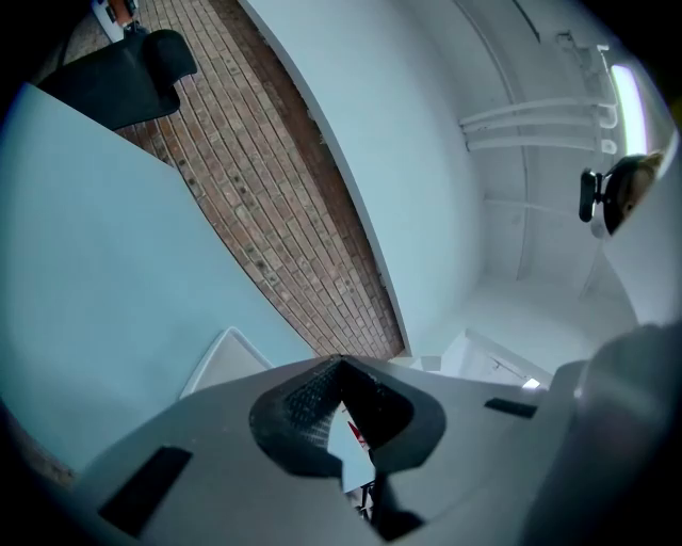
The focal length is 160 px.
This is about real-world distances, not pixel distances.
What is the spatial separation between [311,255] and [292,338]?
472 millimetres

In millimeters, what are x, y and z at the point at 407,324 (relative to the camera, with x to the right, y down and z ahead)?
(575, 434, 1300)

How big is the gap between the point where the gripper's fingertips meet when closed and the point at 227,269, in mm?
653

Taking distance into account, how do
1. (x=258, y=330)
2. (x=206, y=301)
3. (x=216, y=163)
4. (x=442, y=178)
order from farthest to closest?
(x=442, y=178), (x=216, y=163), (x=258, y=330), (x=206, y=301)

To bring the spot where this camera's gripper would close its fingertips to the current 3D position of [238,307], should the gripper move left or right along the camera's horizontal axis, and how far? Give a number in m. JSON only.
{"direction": "left", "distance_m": 0.340}

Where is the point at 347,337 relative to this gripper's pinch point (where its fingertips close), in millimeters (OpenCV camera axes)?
(47, 443, 1110)

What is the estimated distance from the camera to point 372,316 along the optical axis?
1273 mm

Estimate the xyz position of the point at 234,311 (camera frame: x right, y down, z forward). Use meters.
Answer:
(-0.319, 0.112, 0.428)

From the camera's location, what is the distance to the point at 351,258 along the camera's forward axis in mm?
1026

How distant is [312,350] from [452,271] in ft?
4.81

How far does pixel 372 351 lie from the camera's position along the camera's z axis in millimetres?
1423

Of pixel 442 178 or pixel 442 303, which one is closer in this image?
pixel 442 178

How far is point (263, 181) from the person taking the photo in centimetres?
68.1

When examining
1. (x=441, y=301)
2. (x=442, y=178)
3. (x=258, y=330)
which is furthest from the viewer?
(x=441, y=301)

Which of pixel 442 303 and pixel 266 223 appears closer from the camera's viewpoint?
pixel 266 223

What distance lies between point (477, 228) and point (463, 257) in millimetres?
457

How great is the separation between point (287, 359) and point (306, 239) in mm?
605

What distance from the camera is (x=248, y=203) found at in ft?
2.24

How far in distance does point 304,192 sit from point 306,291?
1.847 ft

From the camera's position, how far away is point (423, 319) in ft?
4.62

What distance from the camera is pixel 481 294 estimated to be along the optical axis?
5.823ft

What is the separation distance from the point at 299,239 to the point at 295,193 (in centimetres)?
24.4

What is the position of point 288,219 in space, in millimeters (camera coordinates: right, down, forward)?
(-274, -289, 791)

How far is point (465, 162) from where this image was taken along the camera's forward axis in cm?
110.9

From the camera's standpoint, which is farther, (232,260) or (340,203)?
(340,203)

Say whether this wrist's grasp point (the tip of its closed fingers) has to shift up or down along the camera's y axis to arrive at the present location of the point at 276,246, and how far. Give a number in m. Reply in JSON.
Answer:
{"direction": "up", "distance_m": 0.199}

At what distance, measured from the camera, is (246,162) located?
0.62m
